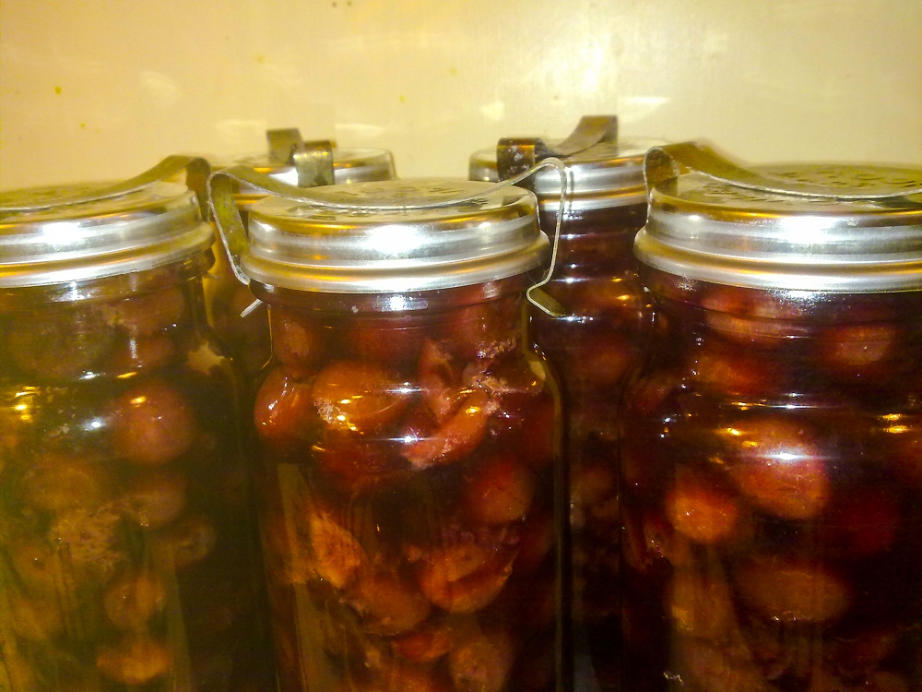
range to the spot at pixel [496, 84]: 14.9 inches.
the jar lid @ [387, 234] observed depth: 10.0 inches.
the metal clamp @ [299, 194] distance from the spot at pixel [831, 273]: 5.3 inches.
